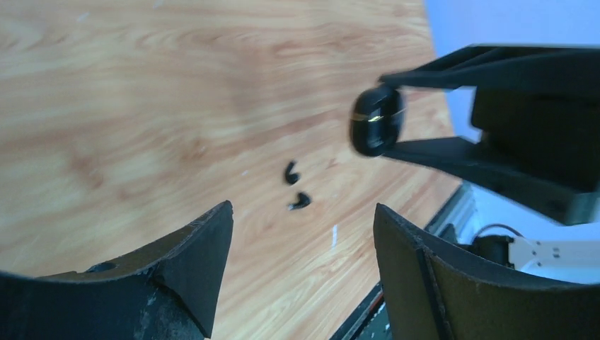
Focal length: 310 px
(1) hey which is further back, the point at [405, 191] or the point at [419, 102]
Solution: point at [419, 102]
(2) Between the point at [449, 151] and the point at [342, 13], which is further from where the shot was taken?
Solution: point at [342, 13]
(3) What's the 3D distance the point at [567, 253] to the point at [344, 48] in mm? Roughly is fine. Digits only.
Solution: 460
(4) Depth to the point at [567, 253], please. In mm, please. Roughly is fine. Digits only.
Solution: 456
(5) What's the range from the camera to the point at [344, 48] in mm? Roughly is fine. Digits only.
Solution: 481
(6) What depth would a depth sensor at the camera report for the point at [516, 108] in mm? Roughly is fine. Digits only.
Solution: 195
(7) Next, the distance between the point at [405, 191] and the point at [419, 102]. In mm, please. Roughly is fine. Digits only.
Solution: 216
